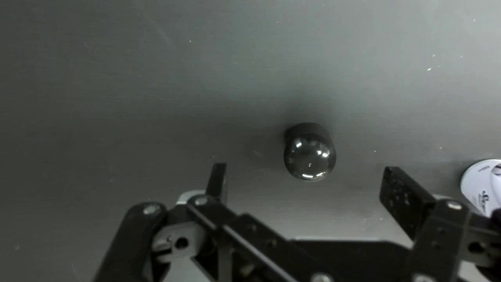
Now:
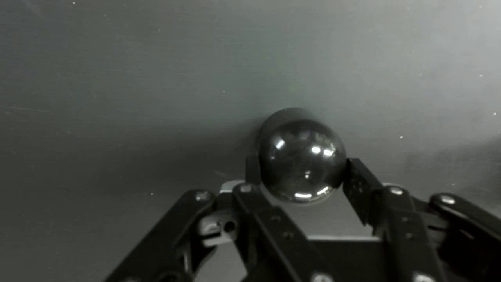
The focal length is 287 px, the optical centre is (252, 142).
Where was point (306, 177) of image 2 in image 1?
[309, 166]
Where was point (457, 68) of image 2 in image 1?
[424, 114]
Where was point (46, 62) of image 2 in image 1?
[172, 71]
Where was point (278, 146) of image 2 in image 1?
[297, 145]
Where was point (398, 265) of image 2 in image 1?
on the gripper
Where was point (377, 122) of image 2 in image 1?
[365, 139]
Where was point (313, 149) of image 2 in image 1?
[317, 151]
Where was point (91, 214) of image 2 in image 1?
[179, 162]
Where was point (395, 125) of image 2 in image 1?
[377, 143]
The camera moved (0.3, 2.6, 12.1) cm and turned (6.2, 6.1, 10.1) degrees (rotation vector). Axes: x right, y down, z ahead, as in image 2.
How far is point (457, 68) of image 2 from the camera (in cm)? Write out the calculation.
Match in image 1: (424, 114)
Lens distortion: small
Without the rotation = (424, 114) rotated by (-6.2, -6.1, -10.1) degrees = (379, 120)
Disparity in x = 379 - 457 = -78 px
Pixels from centre = 379 - 252 = 127 px
Depth = (focal length * move right - pixels from centre * move ahead) / disparity = (287 * 0.3 - 127 * 12.1) / (-78) = (86.1 - 1536.7) / (-78) = -1450.6 / (-78) = 18.6 cm
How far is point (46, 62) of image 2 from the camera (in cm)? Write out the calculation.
Match in image 1: (172, 71)
Lens distortion: small
Without the rotation = (172, 71) rotated by (-6.2, -6.1, -10.1) degrees = (131, 119)
Disparity in x = 131 - 46 = 85 px
Pixels from centre = 131 - 252 = -121 px
Depth = (focal length * move right - pixels from centre * move ahead) / disparity = (287 * 0.3 - (-121) * 12.1) / 85 = (86.1 - (-1464.1)) / 85 = 1550.2 / 85 = 18.2 cm
